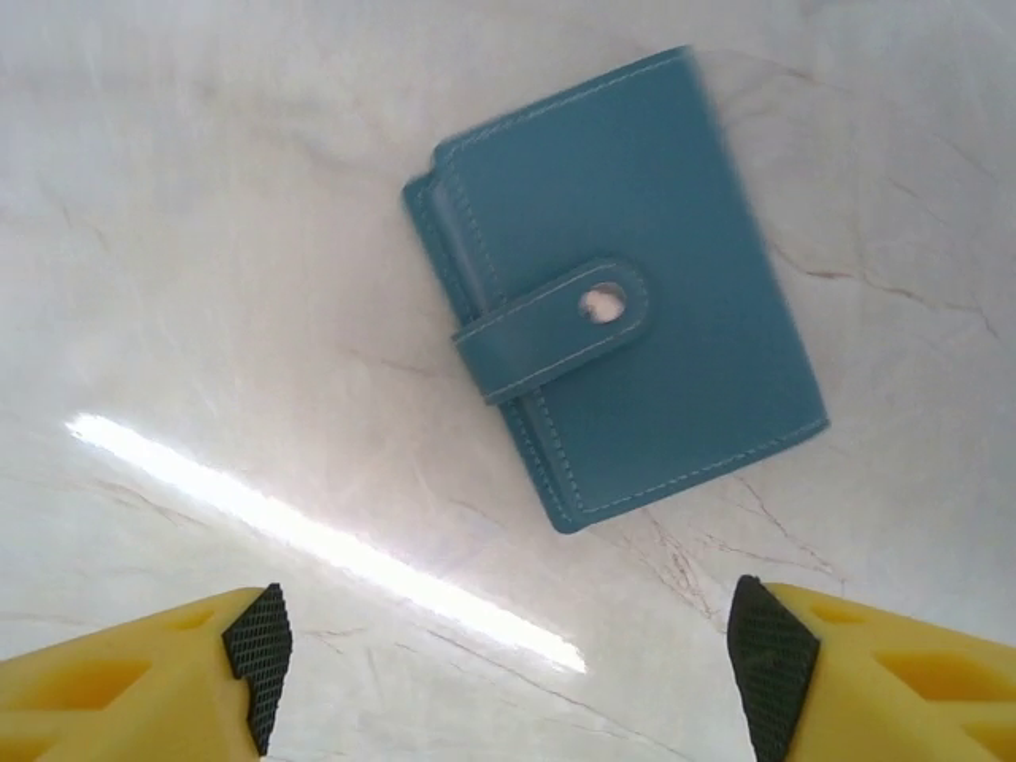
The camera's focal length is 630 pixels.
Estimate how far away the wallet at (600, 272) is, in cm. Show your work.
Actual size ≈ 10.4 cm
Endpoints: (536, 103), (683, 487)
Size in the image = √((683 - 536)² + (487 - 103)²) = 411 px
Depth = focal length · actual size / size in the image = 630 · 10.4 / 411 = 15.9 cm
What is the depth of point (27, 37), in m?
0.159
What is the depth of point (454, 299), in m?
0.162
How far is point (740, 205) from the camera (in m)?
0.158
